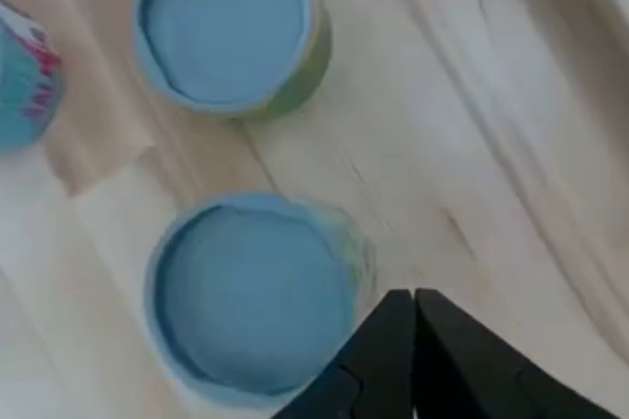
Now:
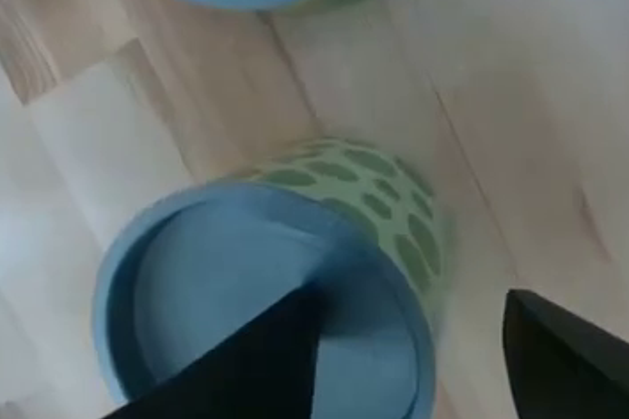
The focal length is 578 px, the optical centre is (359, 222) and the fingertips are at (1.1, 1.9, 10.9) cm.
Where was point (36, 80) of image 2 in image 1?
[81, 181]
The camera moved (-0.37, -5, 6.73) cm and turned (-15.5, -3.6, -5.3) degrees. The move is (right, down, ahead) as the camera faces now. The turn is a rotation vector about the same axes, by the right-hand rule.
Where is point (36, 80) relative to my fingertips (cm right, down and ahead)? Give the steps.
In image 1: (81, 181)
Lens distortion: small
Without the rotation = (81, 181) rotated by (15.5, 3.6, 5.3) degrees = (121, -5)
Parallax in x = 121 - 36 = 85 px
Pixels from centre = 121 - 359 = -238 px
Depth = (focal length * move right - pixels from centre * move ahead) / parallax = (578 * (-0.37) - (-238) * 6.73) / 85 = (-213.86 - (-1601.74)) / 85 = 1387.88 / 85 = 16.3 cm
Right of the camera ≈ -9.2 cm
Down from the camera ≈ -4.1 cm
From the fingertips = (right, down, depth) - fingertips = (-9.2, -4.1, 16.3) - (1.1, 1.9, 10.9) = (-10.3, -6.0, 5.4) cm
Between the fingers? no
